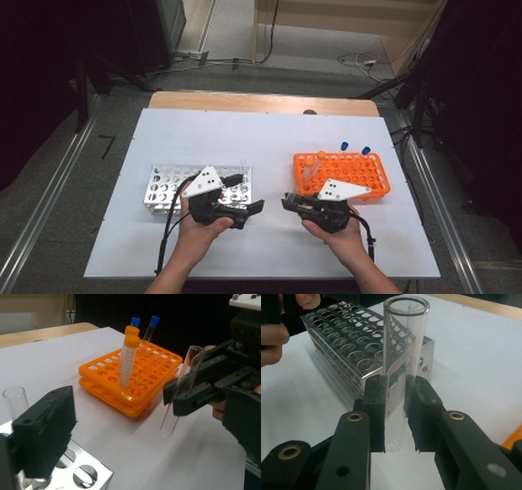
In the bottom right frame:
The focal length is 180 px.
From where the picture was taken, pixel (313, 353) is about 0.364 m away.
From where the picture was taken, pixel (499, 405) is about 0.226 m away.
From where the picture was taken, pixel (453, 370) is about 0.282 m away.
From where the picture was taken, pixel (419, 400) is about 0.076 m away.
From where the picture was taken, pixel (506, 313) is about 0.434 m away.
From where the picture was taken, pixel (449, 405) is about 0.235 m away.
